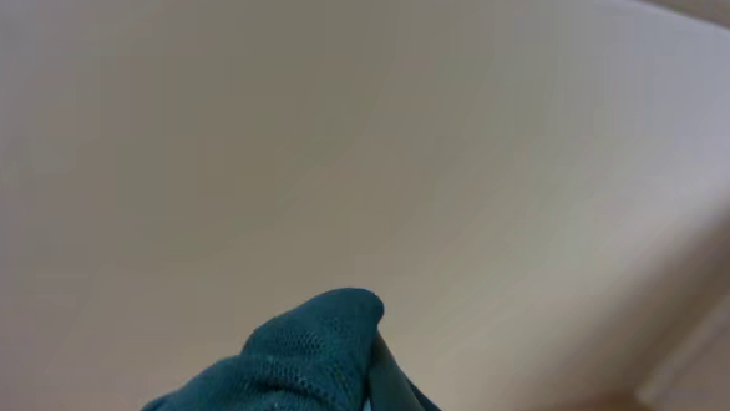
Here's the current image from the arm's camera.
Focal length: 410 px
Question: By how much does the camera's distance to the surface at [537, 395] exceed its distance to the surface at [670, 4]?
A. 9 inches B. 14 inches C. 22 inches
Answer: B

Question: From the camera, how far is the surface at [130, 305]?
A. 4 inches B. 18 inches C. 2 inches D. 8 inches
Answer: B

Question: Which lies at a shorter distance from the camera: the surface at [239, 289] or the surface at [594, 182]?
A. the surface at [239, 289] B. the surface at [594, 182]
Answer: A

Question: Who's farther from the camera here, the surface at [4, 394] or the surface at [501, 293]?
A. the surface at [501, 293] B. the surface at [4, 394]
Answer: A

Question: Between the surface at [537, 395] and the surface at [670, 4], what's the distance?
A. 17 inches B. 28 inches
Answer: B

